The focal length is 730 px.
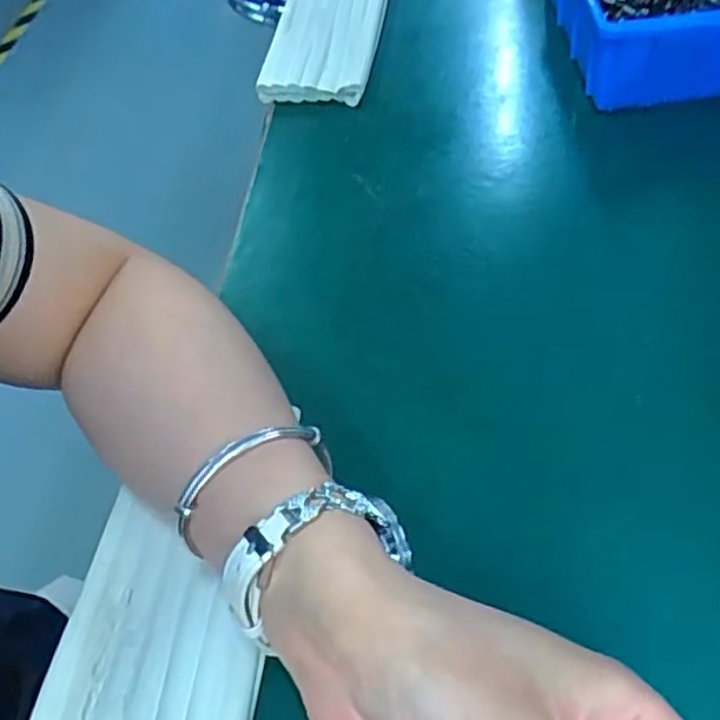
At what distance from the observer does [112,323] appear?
13.08 inches

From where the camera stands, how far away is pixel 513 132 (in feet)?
1.612

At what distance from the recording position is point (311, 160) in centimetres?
50.4

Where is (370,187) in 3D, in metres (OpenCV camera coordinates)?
(0.009, -0.109, 0.474)

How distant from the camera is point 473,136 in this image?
1.612 ft

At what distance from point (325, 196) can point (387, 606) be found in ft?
1.061

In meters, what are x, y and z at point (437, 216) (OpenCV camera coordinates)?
(0.050, -0.090, 0.460)

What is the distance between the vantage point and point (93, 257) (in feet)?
1.129

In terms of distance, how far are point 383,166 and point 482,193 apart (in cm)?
6.7

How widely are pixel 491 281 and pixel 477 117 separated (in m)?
0.136

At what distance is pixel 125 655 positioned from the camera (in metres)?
0.294

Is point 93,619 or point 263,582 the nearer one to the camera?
point 263,582

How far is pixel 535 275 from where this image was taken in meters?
0.436

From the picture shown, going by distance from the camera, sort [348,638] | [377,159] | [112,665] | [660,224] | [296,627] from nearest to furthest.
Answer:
[348,638] → [296,627] → [112,665] → [660,224] → [377,159]

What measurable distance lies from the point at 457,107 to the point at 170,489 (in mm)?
331

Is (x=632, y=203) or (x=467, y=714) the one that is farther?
(x=632, y=203)

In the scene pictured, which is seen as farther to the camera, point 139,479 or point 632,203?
point 632,203

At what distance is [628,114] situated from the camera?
488 mm

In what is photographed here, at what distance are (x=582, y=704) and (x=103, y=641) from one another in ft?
0.639

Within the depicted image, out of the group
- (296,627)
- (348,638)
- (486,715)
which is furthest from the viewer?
(296,627)

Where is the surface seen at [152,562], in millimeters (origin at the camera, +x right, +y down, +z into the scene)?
(-87, 87, 320)

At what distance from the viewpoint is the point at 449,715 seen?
0.180 metres

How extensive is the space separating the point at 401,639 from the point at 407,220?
31.1cm
